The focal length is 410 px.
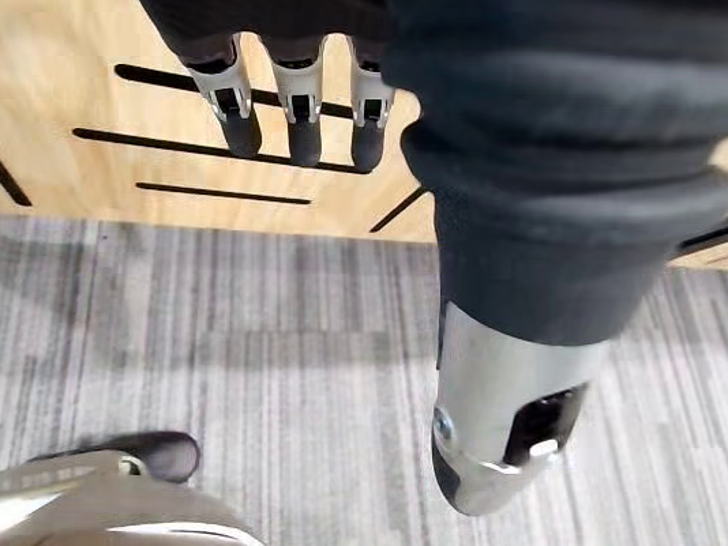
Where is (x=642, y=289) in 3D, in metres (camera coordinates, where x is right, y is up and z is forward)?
(0.046, -0.003, 0.070)

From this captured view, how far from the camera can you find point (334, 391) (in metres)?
0.65

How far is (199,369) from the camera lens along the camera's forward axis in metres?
0.59

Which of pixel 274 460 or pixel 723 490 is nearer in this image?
pixel 274 460

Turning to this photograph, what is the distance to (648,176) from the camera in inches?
2.23

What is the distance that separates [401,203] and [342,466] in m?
0.40

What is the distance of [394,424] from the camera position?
669 mm

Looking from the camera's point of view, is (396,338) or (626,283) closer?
(626,283)

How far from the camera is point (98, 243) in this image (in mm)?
597

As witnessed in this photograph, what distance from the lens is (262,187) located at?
474mm

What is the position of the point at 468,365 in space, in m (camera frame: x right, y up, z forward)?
(0.021, -0.019, 0.085)

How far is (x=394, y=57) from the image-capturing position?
2.53 inches

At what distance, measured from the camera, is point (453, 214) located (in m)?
0.07

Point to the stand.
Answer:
(25, 76)

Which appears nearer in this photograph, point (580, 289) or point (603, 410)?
point (580, 289)

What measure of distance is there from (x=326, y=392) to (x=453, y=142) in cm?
62.1

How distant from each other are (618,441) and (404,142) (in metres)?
0.98

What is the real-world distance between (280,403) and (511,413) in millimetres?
577
